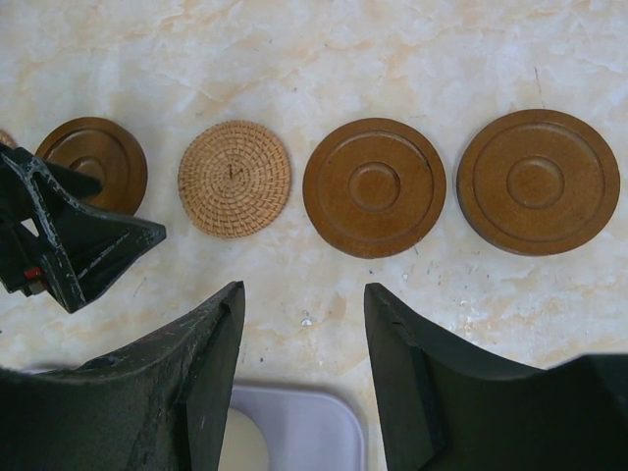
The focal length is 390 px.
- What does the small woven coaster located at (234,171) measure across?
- 3.8 inches
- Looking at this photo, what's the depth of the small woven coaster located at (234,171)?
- 12.5 inches
